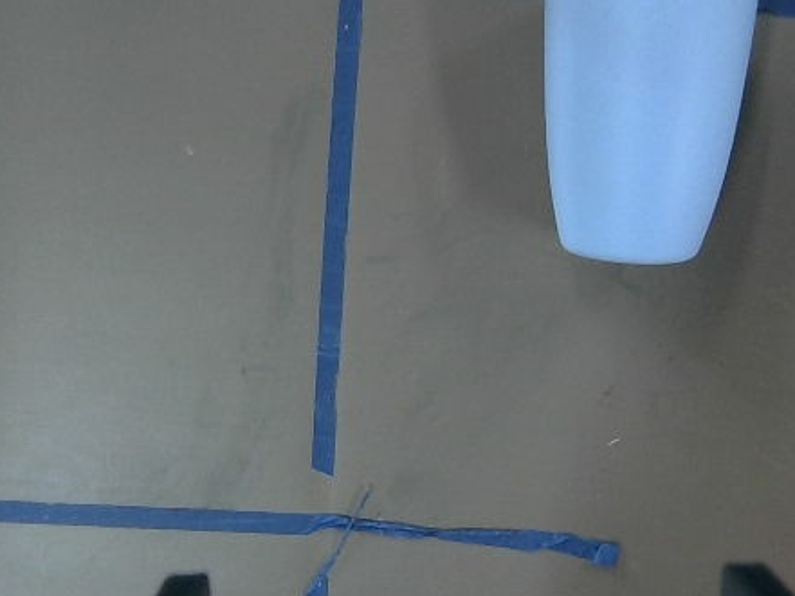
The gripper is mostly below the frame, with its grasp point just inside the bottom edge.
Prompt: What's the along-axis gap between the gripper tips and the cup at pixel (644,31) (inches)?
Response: The fingertips would come level with the cup at pixel (644,31) after a forward move of 5.9 in.

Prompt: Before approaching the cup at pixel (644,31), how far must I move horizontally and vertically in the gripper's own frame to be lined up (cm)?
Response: To line the gripper up with the cup at pixel (644,31) in its own frame, it should move 7.3 cm to the right and 13.3 cm up.

